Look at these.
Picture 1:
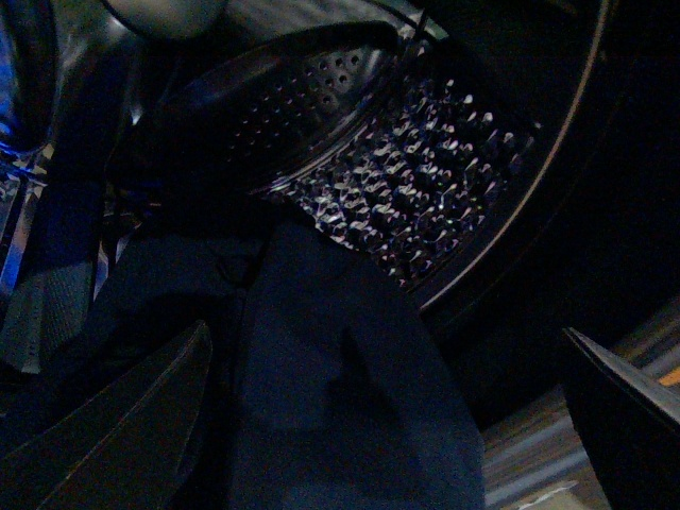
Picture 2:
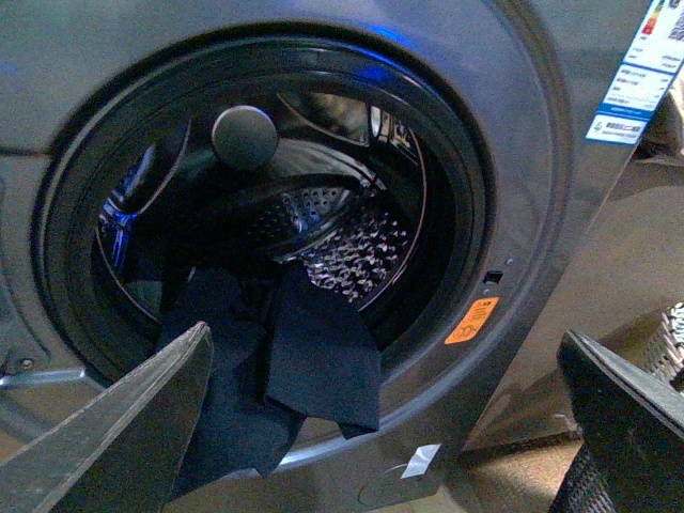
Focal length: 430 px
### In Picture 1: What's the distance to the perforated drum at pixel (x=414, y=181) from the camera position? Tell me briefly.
I'd estimate 17.7 inches.

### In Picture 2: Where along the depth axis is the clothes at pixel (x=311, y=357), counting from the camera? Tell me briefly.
Close to 17.1 inches.

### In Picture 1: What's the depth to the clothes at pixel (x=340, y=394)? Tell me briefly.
Estimated at 8.1 inches.

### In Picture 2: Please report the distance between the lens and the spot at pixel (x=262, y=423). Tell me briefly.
About 15.7 inches from the camera.

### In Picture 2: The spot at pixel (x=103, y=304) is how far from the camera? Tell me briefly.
Close to 13.5 inches.

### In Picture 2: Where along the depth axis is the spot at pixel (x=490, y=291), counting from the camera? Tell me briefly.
It's about 17.0 inches away.

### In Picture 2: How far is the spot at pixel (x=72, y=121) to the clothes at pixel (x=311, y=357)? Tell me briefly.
~11.4 inches

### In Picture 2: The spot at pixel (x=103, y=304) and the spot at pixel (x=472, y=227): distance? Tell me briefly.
Just about 12.6 inches.

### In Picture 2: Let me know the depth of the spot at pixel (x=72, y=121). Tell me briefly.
9.4 inches.

